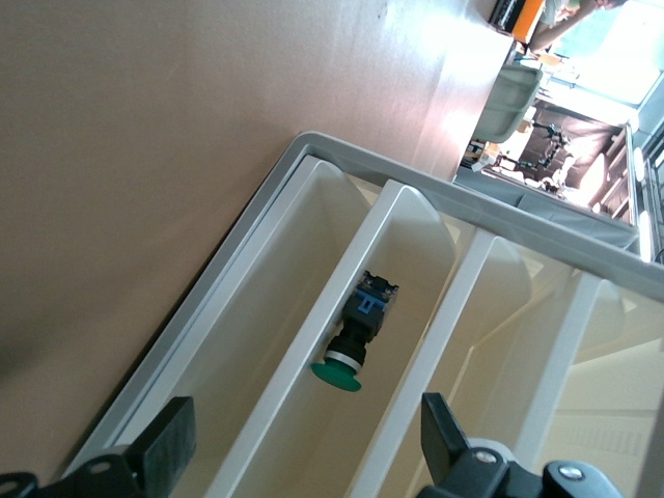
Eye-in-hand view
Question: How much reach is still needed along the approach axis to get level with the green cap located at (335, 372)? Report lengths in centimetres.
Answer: approximately 11.3 cm

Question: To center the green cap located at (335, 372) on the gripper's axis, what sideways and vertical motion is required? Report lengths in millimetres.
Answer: right by 10 mm; down by 31 mm

